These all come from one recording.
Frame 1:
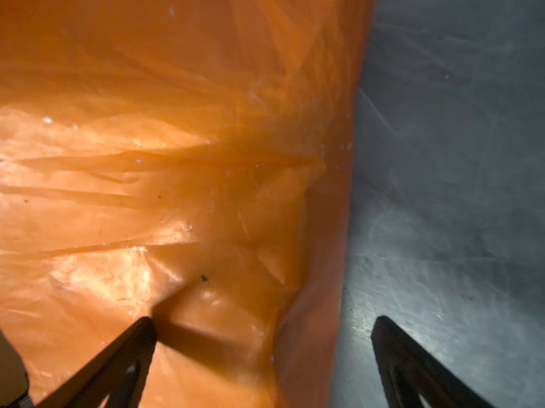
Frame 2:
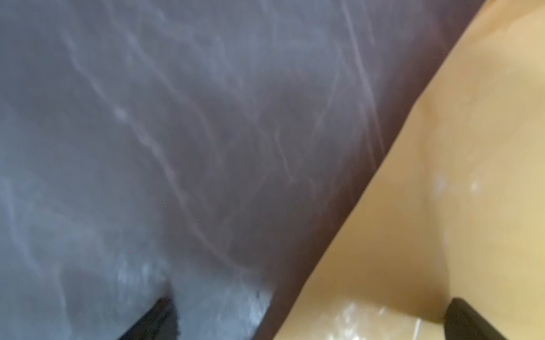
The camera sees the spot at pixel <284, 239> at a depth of 9.9 cm.
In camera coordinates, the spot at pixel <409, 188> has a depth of 9.4 cm.
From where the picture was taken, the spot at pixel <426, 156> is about 9.1 cm away.
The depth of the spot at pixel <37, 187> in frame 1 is 7.6 cm.
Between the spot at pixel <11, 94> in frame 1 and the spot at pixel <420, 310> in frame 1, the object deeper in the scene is the spot at pixel <420, 310> in frame 1.
